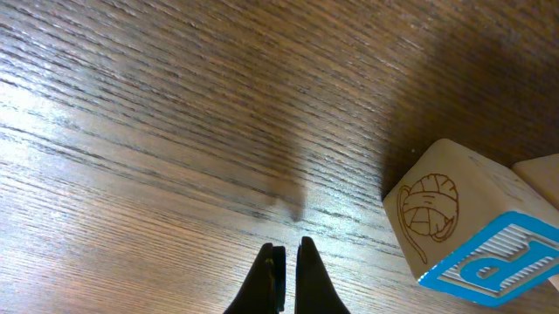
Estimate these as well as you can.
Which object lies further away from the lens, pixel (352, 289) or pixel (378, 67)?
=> pixel (352, 289)
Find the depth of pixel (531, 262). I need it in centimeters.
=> roughly 6.8cm
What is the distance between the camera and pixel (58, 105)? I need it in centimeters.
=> roughly 7.7cm
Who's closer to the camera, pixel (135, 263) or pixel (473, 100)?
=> pixel (473, 100)
